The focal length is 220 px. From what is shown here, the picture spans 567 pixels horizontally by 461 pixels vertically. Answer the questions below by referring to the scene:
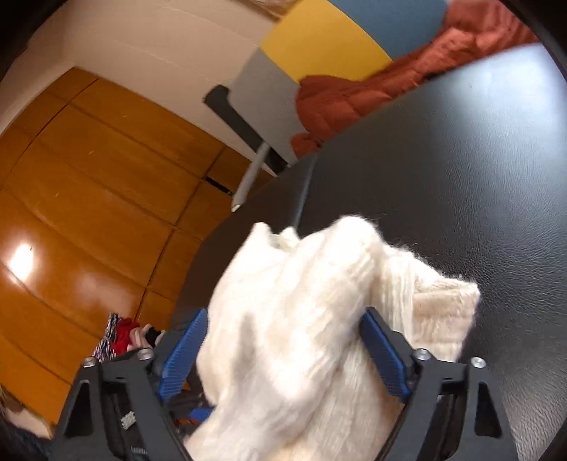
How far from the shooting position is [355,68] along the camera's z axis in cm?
57.3

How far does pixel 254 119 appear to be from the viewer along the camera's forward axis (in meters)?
1.012

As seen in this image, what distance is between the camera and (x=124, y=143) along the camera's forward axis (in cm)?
104.9

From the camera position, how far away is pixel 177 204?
124.6 centimetres

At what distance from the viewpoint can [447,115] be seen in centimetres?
17.1

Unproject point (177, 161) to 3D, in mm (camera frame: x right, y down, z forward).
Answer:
(-710, -580, 1289)

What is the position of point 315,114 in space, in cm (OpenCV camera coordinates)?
(9.9, -39.9, 56.9)

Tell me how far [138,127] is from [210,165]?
638 mm

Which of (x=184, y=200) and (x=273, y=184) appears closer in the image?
(x=273, y=184)

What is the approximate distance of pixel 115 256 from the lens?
952 mm

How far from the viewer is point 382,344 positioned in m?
0.078

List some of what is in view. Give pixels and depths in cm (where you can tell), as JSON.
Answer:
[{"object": "cloth", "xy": [301, 319]}, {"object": "black table", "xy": [461, 160], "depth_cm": 14.5}]

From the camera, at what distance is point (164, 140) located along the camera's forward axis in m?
1.243

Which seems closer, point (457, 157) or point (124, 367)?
point (124, 367)

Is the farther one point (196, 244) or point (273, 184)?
point (196, 244)

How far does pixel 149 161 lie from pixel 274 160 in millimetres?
820

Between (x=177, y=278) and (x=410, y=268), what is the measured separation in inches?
49.52

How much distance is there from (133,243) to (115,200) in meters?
0.290
